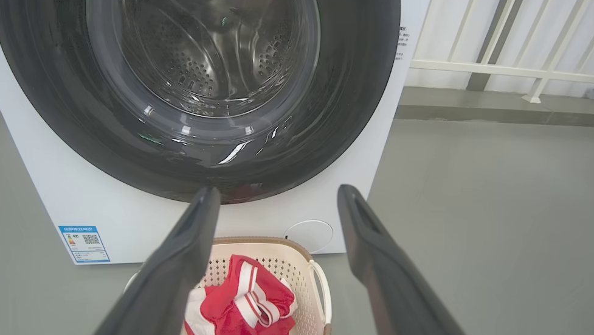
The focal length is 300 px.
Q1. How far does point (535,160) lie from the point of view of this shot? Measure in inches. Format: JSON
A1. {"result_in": 43.4}

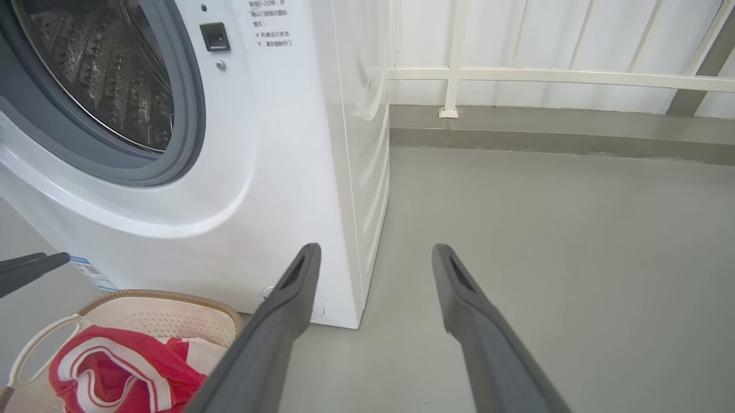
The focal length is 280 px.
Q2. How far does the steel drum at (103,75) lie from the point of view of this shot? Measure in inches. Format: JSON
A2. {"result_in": 18.8}

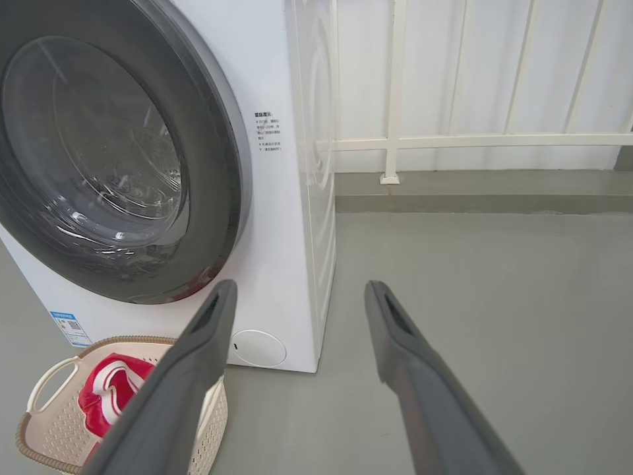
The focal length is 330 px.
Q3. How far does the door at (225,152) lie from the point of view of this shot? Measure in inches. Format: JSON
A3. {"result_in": 13.9}

